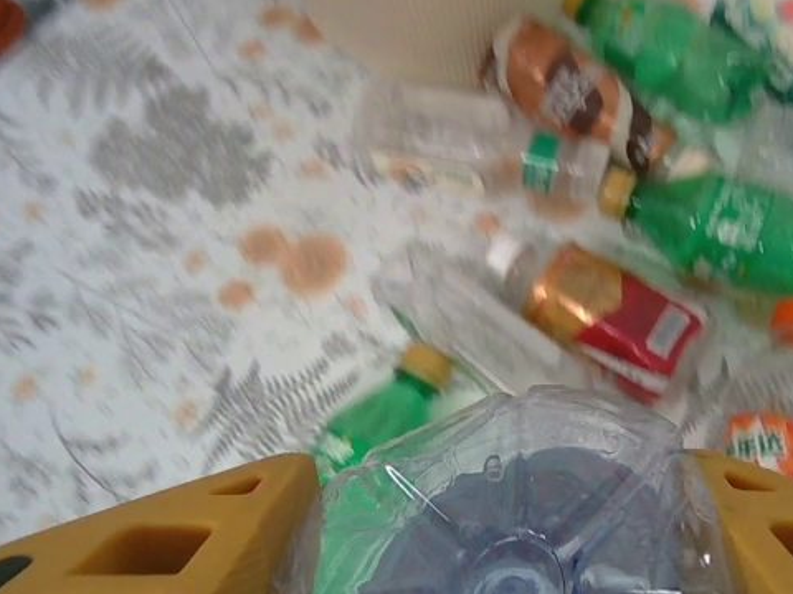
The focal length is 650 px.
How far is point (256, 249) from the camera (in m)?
0.451
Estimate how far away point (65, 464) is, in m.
0.398
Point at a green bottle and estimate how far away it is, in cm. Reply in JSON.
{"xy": [726, 230], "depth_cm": 35.9}
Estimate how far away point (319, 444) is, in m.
0.332
